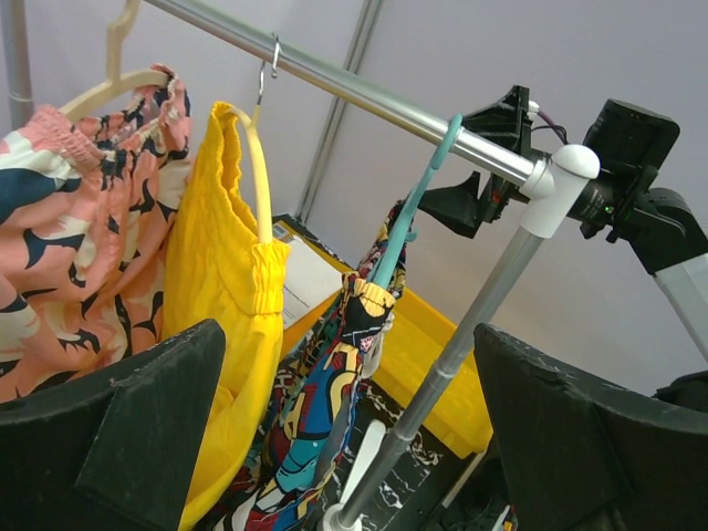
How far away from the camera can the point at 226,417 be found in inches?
12.18

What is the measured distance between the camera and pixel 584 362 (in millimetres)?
860

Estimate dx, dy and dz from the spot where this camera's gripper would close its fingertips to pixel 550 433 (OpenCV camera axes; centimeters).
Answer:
(4.4, 1.6, -5.7)

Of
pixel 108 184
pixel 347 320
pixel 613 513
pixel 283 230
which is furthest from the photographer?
pixel 283 230

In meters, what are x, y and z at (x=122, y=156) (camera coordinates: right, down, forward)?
(-0.245, -0.119, 0.449)

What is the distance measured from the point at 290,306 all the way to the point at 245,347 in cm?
60.9

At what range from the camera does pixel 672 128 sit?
0.38 metres

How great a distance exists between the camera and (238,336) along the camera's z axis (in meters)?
0.30

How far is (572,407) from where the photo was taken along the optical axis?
8.3 cm

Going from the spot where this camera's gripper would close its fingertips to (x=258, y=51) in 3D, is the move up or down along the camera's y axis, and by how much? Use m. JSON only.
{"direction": "up", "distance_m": 0.186}

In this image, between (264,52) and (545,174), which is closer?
(545,174)

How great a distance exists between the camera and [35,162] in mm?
314

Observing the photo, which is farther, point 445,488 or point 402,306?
point 402,306

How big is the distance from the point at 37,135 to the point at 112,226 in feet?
0.50

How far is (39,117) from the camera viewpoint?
32.4cm

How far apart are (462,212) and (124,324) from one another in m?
0.46

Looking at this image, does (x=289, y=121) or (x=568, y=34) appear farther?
(x=289, y=121)

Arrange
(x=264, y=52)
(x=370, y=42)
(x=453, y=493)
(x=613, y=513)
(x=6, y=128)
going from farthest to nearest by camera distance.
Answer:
(x=370, y=42) → (x=453, y=493) → (x=6, y=128) → (x=264, y=52) → (x=613, y=513)

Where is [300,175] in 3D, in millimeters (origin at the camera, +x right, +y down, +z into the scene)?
(-145, -248, 1135)

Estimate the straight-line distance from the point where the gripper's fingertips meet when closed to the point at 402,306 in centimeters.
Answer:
87.3

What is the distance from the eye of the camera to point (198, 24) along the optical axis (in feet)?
1.12

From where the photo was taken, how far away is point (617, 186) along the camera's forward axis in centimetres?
41.9

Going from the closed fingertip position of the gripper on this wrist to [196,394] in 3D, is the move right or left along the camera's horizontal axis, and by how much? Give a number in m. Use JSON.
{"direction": "left", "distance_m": 0.043}

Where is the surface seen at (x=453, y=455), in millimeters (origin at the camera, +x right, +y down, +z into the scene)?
(174, 331, 766)

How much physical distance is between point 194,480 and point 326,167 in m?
0.91

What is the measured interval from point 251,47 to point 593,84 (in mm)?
643

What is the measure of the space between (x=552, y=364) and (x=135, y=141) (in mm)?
505
